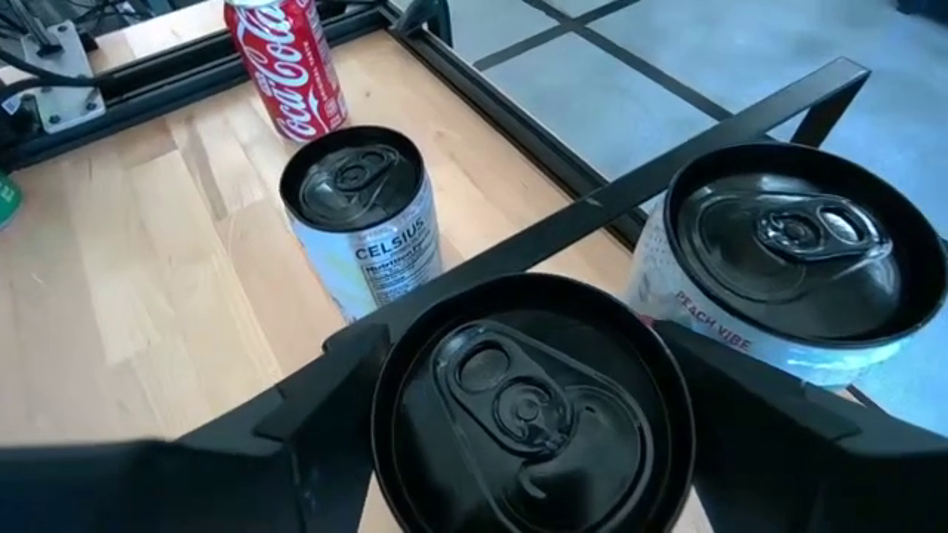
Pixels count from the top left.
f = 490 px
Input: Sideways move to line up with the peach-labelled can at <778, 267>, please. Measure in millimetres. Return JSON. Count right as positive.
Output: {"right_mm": 52}
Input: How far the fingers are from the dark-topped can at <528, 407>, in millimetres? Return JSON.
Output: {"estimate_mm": 26}
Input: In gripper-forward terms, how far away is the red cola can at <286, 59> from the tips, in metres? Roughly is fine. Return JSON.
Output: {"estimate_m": 0.29}
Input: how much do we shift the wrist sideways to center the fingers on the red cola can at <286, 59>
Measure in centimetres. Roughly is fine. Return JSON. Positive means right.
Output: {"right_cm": -15}
